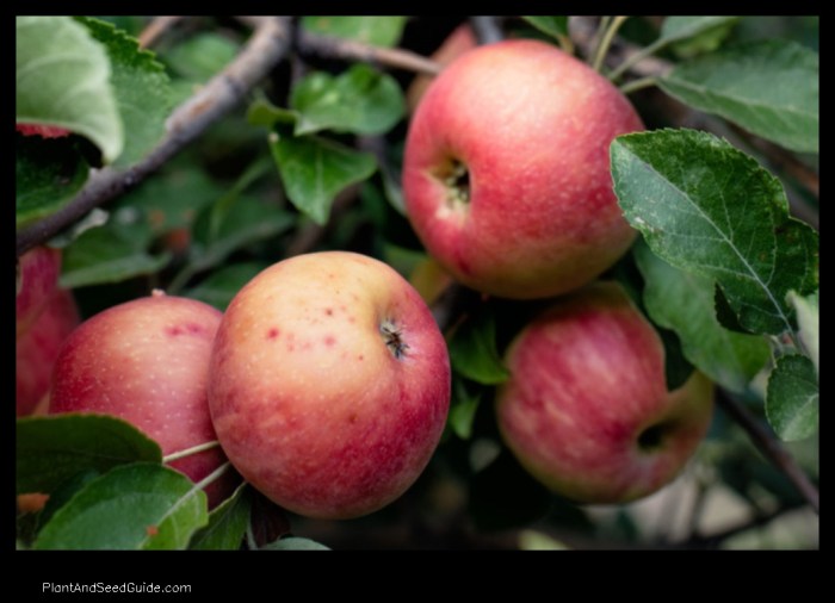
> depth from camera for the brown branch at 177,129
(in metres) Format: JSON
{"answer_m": 0.430}
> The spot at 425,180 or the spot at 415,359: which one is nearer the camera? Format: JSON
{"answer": "spot at 415,359"}
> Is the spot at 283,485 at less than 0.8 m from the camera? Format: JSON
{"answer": true}
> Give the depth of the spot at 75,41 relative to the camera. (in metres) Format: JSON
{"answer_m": 0.320}
